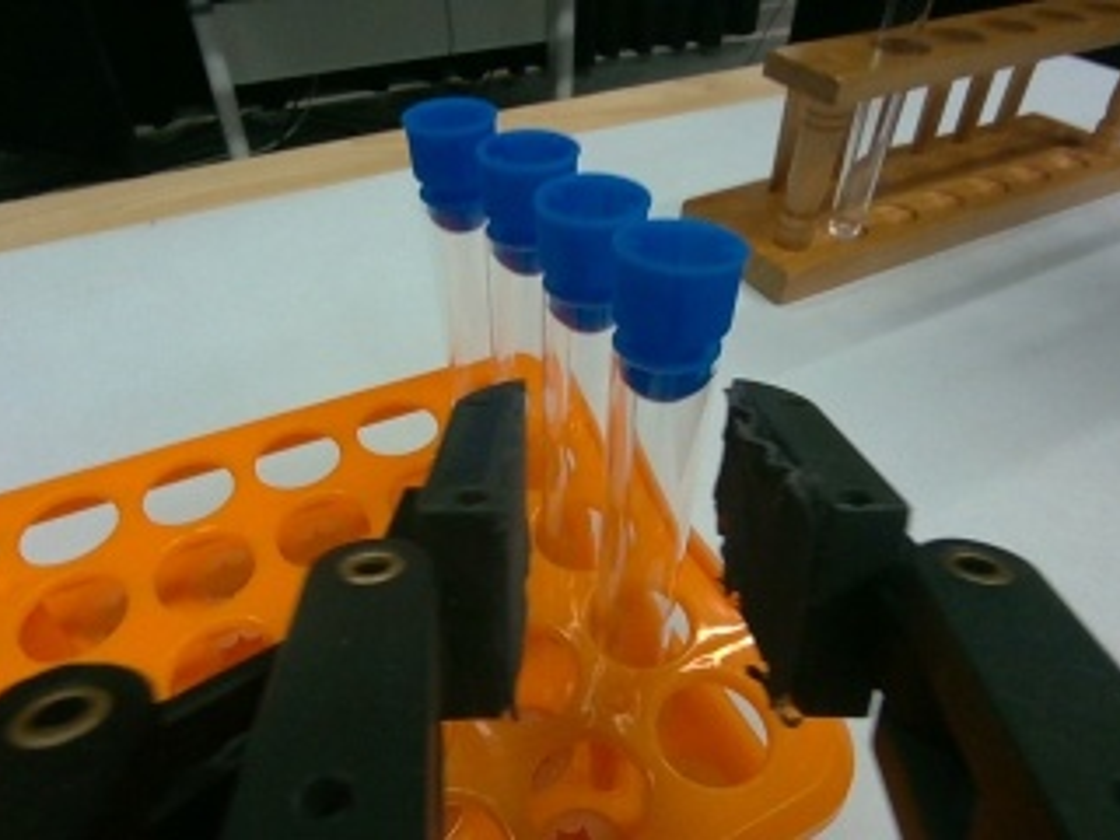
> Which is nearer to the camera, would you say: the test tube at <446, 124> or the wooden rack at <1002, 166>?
test tube
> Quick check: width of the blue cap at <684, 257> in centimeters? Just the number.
1.4
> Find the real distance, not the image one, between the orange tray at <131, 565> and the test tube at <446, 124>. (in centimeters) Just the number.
10.0
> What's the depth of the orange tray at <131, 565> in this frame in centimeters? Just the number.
14.3
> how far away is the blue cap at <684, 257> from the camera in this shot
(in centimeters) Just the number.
8.6
